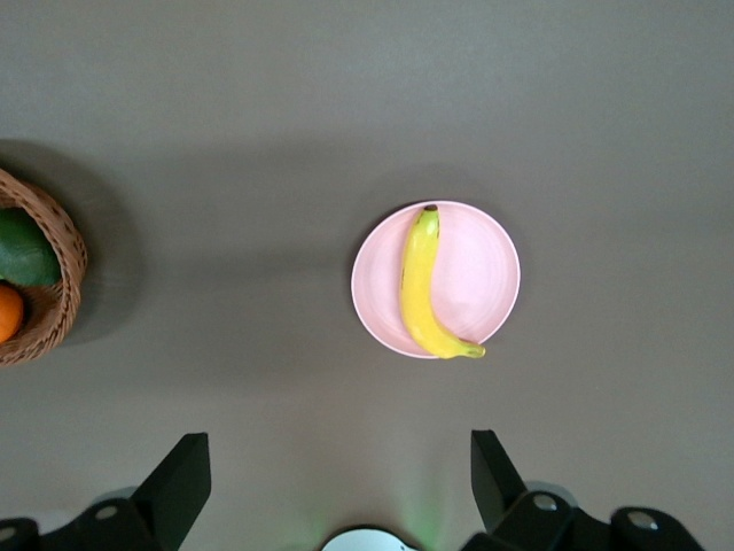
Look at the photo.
Question: According to the camera on the gripper, do we move up or down to point at the green avocado? Use a full sentence.
Answer: To aim directly at the green avocado, the end effector must shift, in its own camera frame, up.

Question: Robot, is the pink plate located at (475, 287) under 90 centimetres from your finger tips? Return a boolean.
Answer: true

Question: is the green avocado on the gripper's right side
Return a boolean.
Answer: false

Question: On which side, left or right, of the fingers is the banana? Use a full sentence.
Answer: With the gripper as reference, the banana sits to the right.

Question: Is the gripper going to be short of the banana even after moving 20 centimetres in the direction it points? Return a boolean.
Answer: true

Question: Project the fingertip-to-green avocado vector onto the approach axis: how long is it? Roughly is fine. Use a full sentence.
Answer: The forward distance from the fingertips along the gripper's axis to the green avocado is 30 centimetres.

